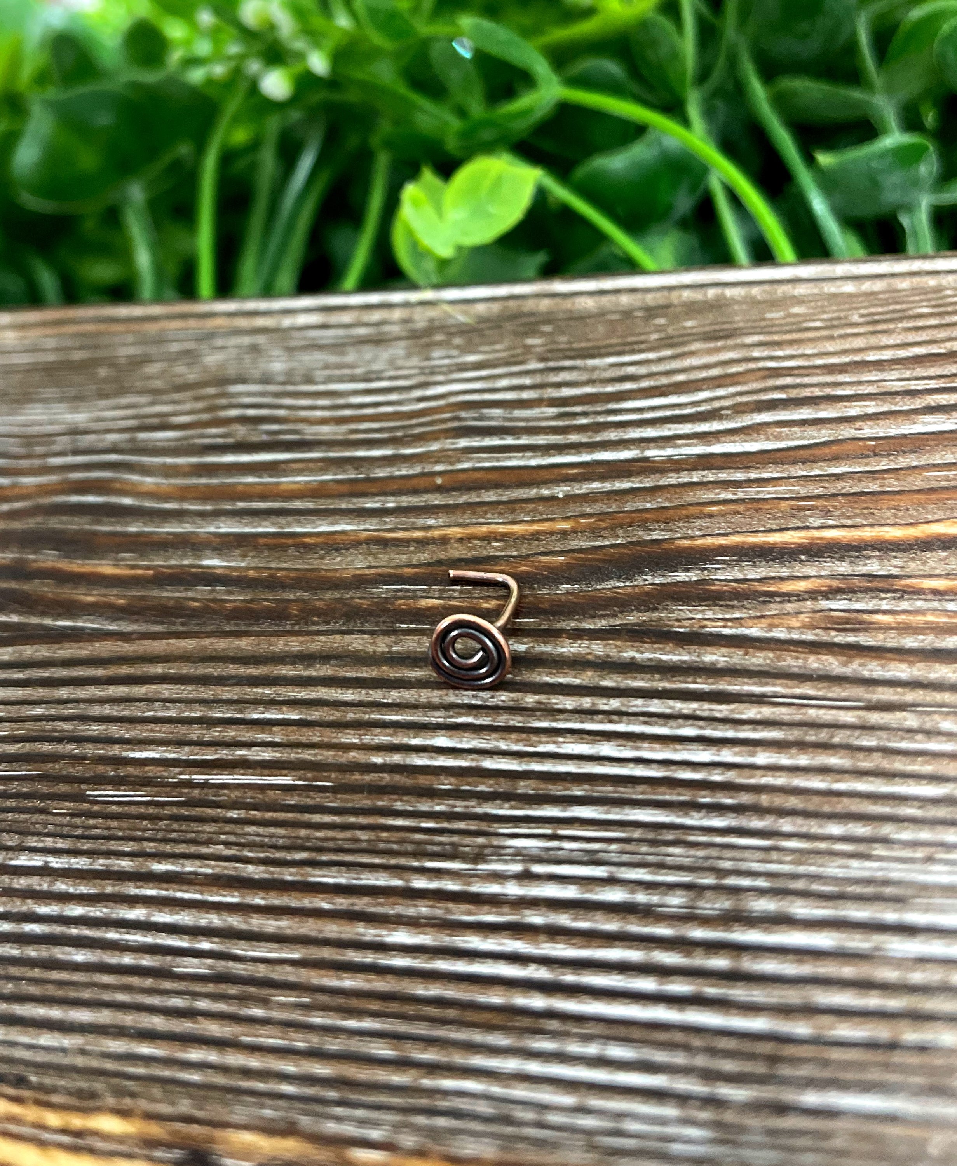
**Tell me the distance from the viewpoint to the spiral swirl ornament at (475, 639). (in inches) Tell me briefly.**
Looks like 3.6 inches.

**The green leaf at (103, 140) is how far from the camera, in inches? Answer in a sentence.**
I'd say 5.2 inches.

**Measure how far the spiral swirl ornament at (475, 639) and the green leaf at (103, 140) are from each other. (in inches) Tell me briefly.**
3.2 inches

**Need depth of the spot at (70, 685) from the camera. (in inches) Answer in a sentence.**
It's roughly 4.1 inches from the lens.

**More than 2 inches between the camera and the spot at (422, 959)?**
yes

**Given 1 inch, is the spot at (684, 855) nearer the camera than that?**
no

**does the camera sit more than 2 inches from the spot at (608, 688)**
yes

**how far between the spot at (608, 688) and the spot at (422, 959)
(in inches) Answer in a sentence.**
I'd say 1.0 inches.

